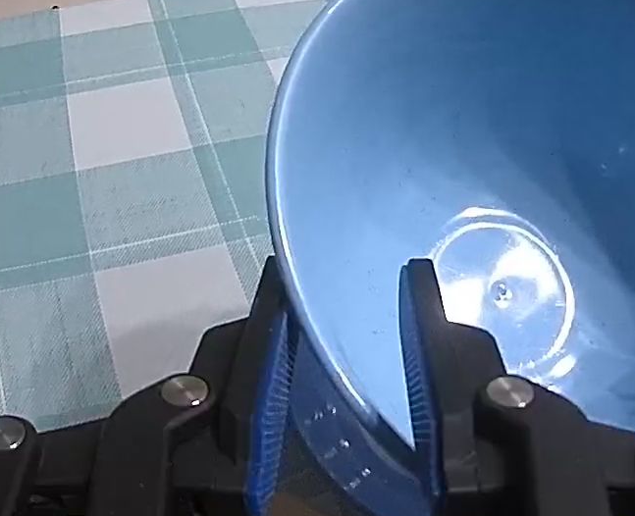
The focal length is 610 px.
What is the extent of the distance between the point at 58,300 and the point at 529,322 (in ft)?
0.998

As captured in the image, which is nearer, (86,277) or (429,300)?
(429,300)

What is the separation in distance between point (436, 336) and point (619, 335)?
0.457 ft

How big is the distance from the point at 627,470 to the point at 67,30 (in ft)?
1.978

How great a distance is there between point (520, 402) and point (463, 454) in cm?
1.0

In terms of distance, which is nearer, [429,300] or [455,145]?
[429,300]

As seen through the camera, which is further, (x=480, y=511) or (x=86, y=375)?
(x=86, y=375)

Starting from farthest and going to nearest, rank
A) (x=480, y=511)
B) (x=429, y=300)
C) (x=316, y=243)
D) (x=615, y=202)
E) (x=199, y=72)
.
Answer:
1. (x=199, y=72)
2. (x=615, y=202)
3. (x=316, y=243)
4. (x=429, y=300)
5. (x=480, y=511)

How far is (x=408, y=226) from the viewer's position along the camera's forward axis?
0.193 meters

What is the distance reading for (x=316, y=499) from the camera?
324 mm

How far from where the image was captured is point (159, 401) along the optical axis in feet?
0.266

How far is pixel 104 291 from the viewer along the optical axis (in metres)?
0.389

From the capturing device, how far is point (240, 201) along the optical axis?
44.6 centimetres

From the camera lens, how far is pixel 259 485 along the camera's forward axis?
0.077 meters

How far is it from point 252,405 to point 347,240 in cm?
9.1

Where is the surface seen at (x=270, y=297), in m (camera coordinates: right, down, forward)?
(-0.009, 0.008, 0.112)

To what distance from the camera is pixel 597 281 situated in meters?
0.210

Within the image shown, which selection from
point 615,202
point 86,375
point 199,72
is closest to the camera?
point 615,202

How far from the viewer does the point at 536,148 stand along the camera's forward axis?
0.208 metres

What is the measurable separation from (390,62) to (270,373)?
0.371ft

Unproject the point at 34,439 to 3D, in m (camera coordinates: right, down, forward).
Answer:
(-0.039, 0.027, 0.075)

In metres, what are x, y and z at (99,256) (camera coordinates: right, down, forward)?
(-0.152, 0.004, 0.404)

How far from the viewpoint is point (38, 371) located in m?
0.350
